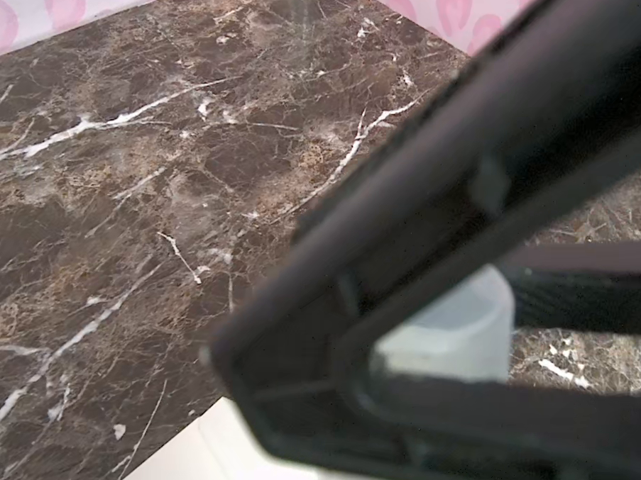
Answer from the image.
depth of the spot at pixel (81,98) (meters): 0.468
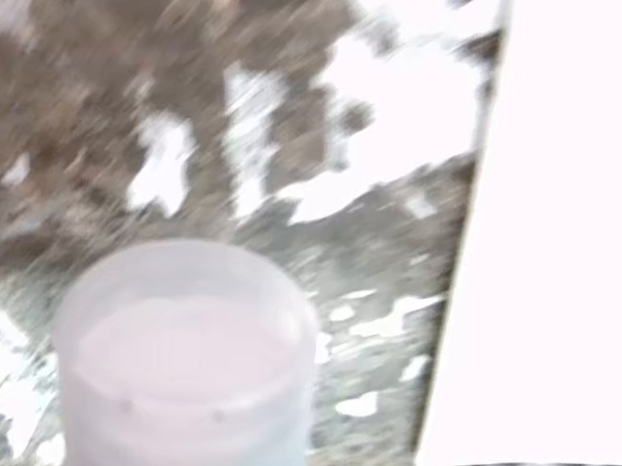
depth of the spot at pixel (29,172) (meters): 0.142
